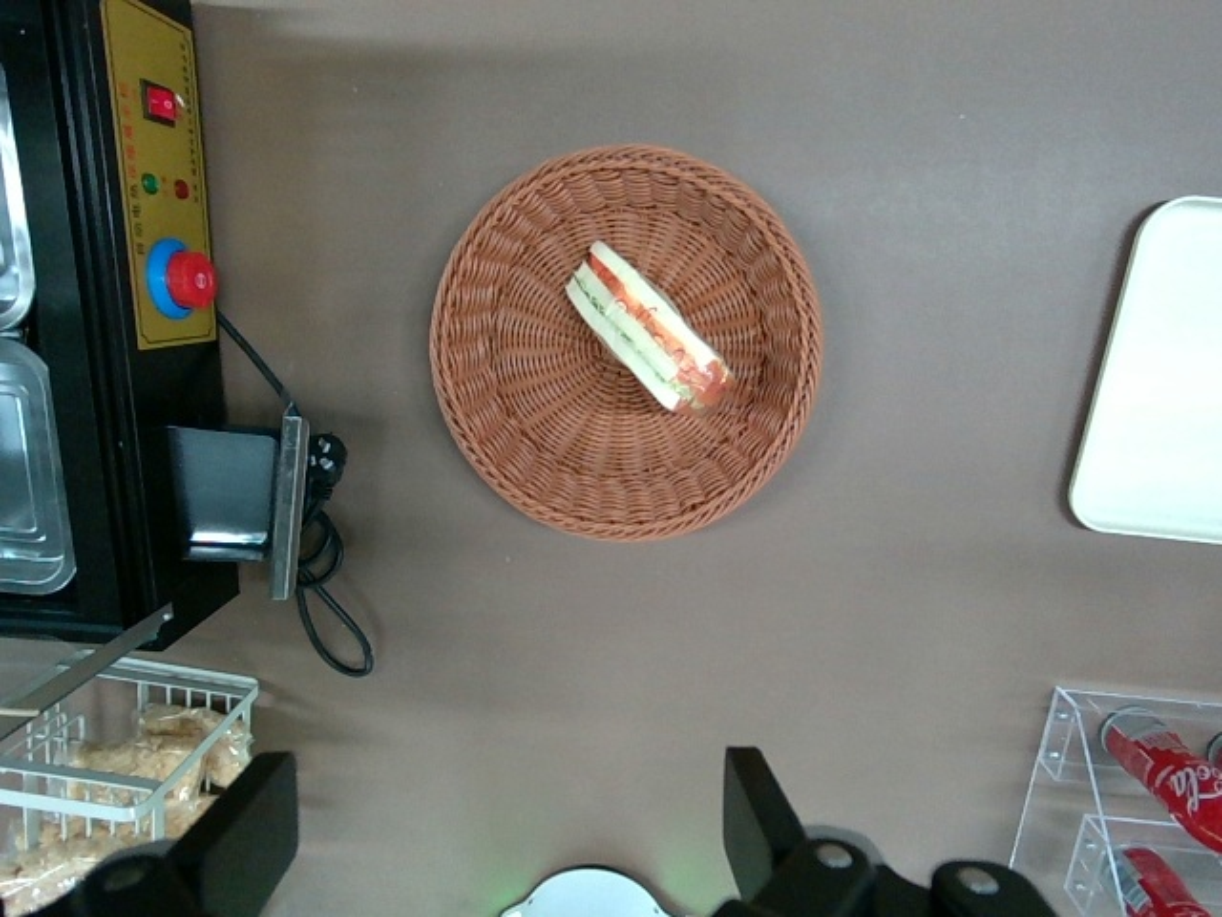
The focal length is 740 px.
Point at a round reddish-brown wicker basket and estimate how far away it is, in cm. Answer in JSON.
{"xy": [562, 430], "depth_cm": 61.3}
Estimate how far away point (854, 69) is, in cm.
55.3
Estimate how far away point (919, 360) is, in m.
0.601
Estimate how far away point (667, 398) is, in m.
0.493
